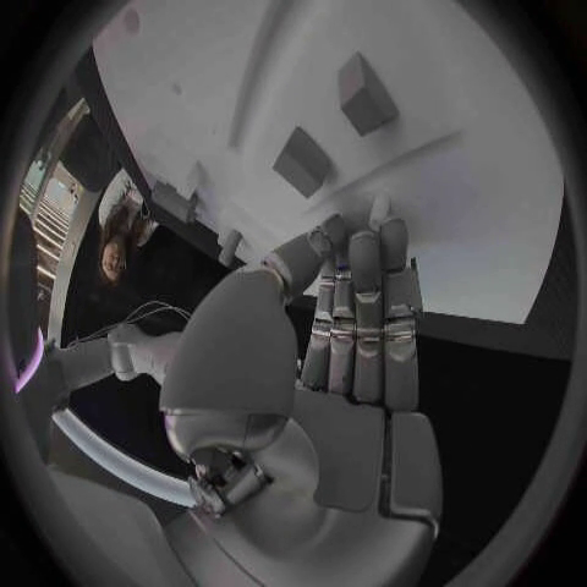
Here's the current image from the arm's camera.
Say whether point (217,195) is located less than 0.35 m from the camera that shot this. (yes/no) yes
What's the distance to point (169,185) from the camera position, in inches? 6.3 in
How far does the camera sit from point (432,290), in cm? 12.6 cm
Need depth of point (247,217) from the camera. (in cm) 16.9 cm
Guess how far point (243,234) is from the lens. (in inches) 7.5 in
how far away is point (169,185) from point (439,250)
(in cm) 28.5 cm
